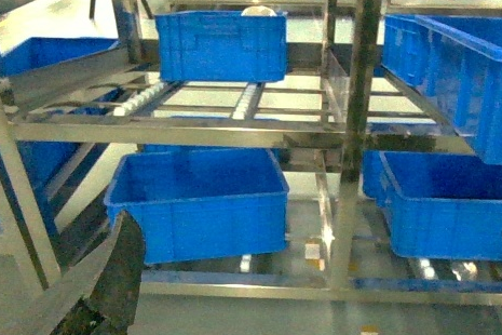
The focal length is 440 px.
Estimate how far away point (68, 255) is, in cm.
106.1
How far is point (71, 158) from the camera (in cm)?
118.8
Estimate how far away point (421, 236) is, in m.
1.066
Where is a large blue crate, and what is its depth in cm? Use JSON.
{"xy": [220, 219], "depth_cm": 102.8}
